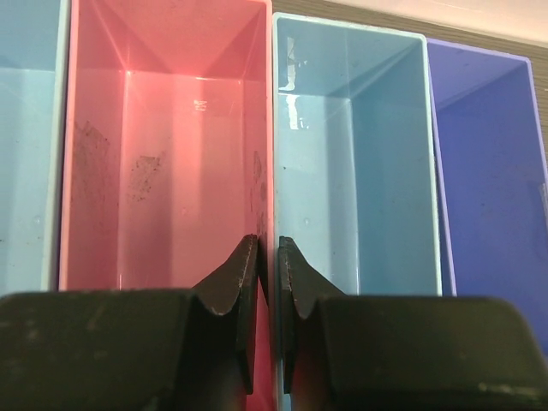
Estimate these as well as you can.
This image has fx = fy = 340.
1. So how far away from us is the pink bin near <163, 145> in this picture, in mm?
About 190 millimetres.
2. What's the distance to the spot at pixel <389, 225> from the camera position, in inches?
About 8 inches.
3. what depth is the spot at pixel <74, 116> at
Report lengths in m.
About 0.13 metres.
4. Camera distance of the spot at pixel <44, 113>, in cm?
About 19 centimetres.
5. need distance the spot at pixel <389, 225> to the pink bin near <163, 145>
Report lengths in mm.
About 140 millimetres.
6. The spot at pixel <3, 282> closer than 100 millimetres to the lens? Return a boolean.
False
